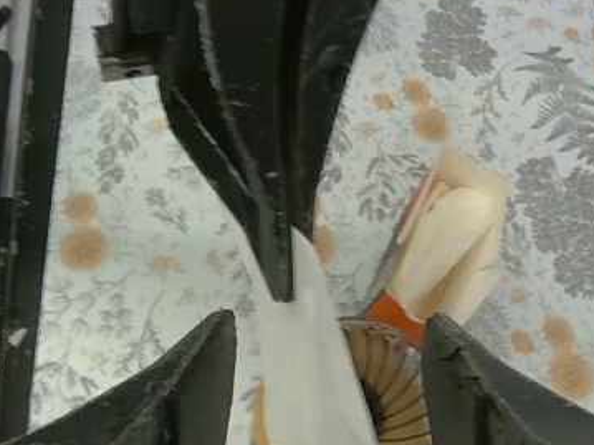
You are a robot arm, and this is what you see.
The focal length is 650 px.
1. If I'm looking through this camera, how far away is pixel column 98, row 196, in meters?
0.592 m
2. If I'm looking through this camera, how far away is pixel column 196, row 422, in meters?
0.104 m
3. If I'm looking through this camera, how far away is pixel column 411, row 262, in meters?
0.464 m
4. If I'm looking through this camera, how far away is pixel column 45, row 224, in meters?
0.581 m
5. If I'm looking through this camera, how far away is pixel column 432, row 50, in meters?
0.699 m
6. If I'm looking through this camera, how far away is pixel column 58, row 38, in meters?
0.654 m
